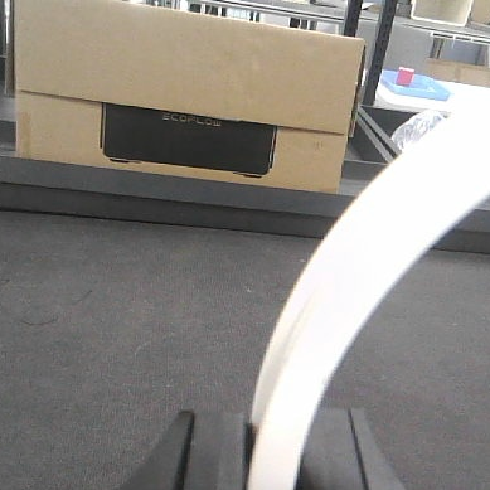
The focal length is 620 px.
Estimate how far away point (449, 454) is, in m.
0.589
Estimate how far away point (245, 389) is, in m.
0.619
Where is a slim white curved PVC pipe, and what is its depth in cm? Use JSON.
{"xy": [399, 214], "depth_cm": 8.5}
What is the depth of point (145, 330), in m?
0.680
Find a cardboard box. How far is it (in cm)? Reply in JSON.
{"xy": [185, 90], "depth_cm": 83.9}
